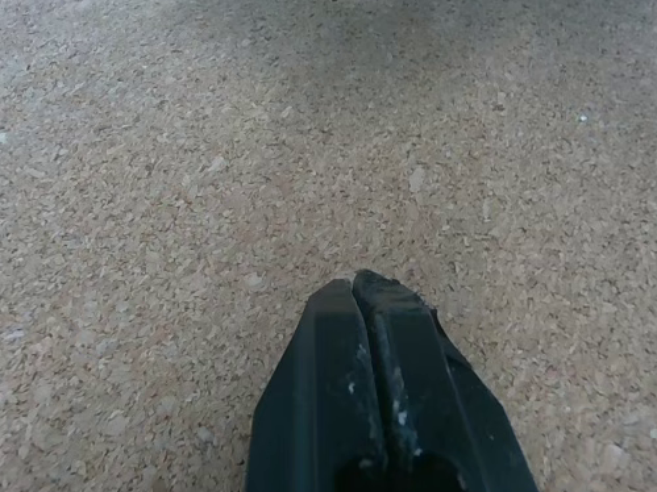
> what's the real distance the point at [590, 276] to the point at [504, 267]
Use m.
0.017 meters
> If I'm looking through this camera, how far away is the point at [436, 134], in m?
0.132 meters
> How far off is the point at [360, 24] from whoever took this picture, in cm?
16.2 centimeters
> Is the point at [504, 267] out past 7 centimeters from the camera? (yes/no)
yes
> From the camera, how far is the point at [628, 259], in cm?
10.9 centimeters
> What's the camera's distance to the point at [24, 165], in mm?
129 millimeters
